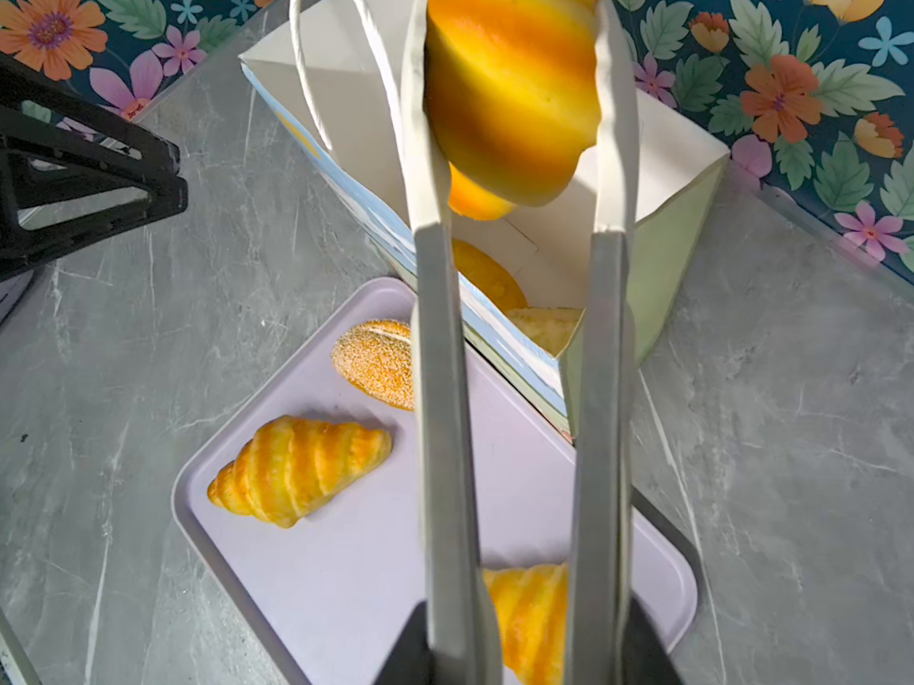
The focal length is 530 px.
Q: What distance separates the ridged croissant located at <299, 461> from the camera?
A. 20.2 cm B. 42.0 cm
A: B
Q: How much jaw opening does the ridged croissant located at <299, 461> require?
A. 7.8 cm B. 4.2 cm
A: A
